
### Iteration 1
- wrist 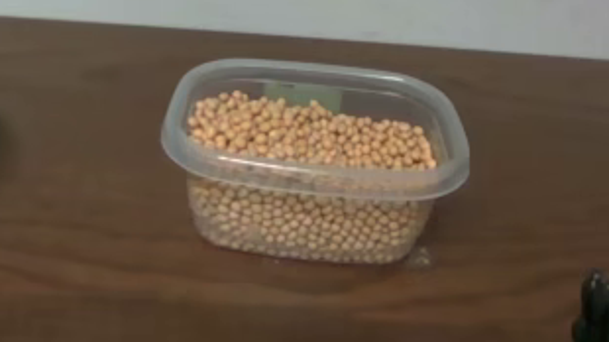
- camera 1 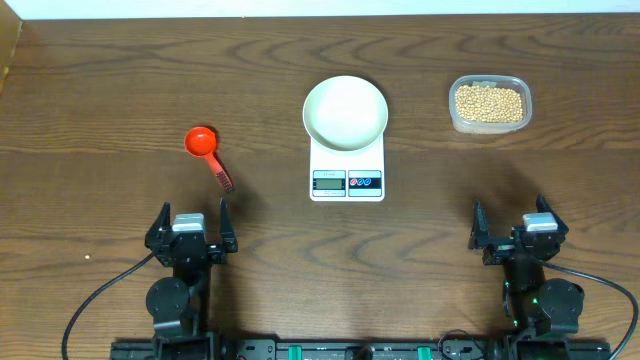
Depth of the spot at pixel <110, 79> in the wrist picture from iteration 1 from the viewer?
about 20.0 in

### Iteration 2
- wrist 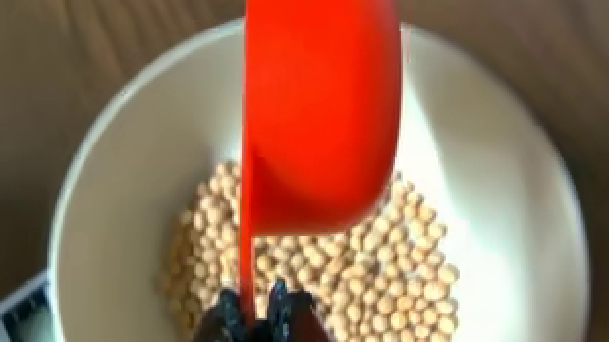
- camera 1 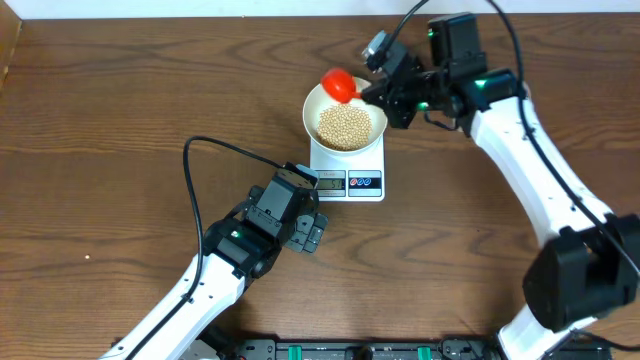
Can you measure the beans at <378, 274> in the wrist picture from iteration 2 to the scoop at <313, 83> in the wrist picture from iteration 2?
about 6.3 in
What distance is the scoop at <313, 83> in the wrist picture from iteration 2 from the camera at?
about 4.2 in
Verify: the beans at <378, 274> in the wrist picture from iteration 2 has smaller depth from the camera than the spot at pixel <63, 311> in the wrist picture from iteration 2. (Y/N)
N
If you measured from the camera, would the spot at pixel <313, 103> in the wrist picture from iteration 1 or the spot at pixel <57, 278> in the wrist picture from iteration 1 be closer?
the spot at pixel <57, 278> in the wrist picture from iteration 1
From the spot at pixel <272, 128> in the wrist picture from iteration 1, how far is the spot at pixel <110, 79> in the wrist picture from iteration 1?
about 8.2 in
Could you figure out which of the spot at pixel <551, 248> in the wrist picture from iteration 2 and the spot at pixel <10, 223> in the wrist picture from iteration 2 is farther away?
the spot at pixel <10, 223> in the wrist picture from iteration 2
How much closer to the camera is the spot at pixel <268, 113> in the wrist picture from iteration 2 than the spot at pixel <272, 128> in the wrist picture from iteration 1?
10.1 in
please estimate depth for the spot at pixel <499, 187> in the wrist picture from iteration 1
about 17.2 in
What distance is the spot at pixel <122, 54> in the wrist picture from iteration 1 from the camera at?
about 21.6 in
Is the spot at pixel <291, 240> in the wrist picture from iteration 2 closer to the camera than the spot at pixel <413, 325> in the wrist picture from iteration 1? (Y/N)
Y
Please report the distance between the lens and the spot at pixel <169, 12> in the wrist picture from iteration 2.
about 13.8 in
